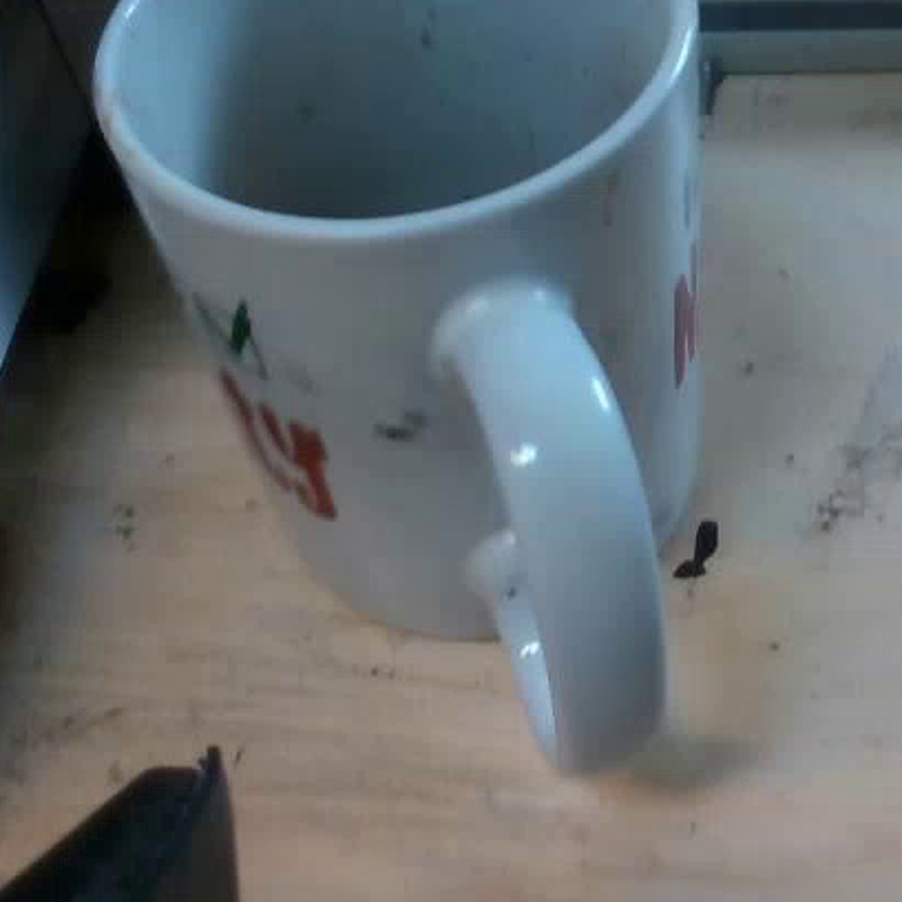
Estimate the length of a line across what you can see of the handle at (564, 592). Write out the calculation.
Actual size ≈ 6.8 cm
Edge pixels: (517, 281), (592, 770)
Size in pixels = √((592 - 517)² + (770 - 281)²) = 495 px
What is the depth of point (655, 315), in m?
0.20
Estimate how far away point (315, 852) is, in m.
0.22
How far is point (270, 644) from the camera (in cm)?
24.6
